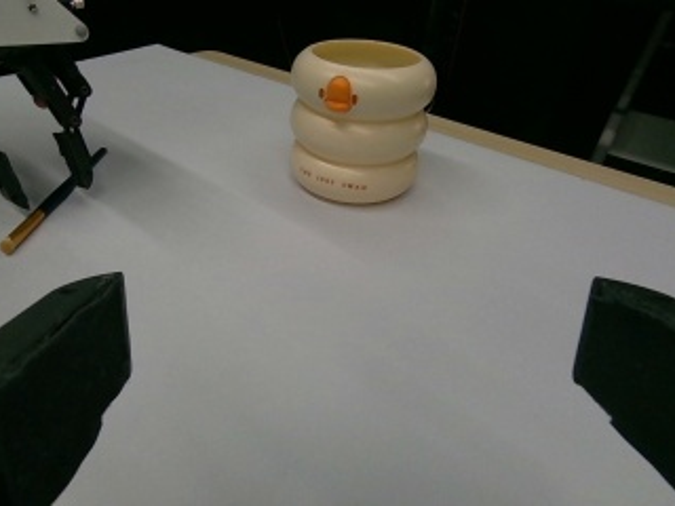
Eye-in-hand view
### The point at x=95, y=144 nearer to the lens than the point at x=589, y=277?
no

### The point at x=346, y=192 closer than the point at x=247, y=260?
no

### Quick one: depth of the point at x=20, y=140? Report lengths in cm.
39.8

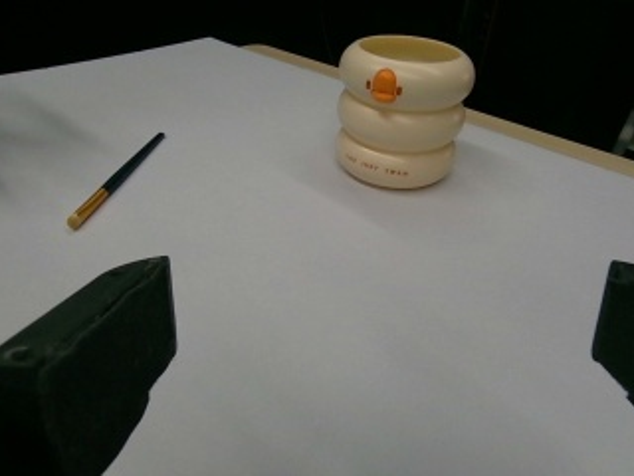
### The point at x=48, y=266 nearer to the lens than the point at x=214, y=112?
yes

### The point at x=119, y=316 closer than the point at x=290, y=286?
yes

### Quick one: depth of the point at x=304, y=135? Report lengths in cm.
42.4

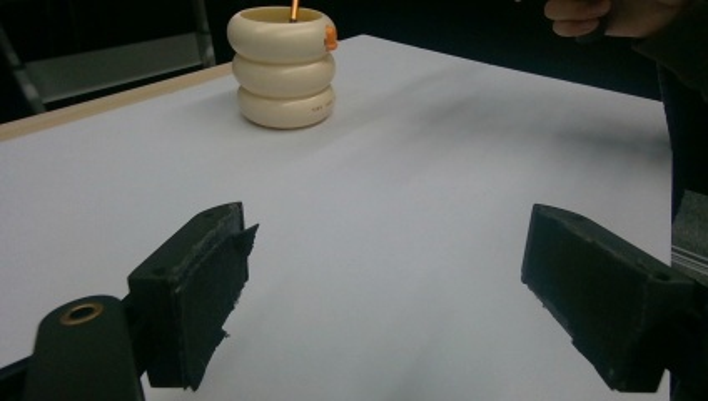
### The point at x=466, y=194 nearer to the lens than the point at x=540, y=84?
yes

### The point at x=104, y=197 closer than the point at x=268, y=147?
yes

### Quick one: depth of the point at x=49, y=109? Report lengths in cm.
141.7

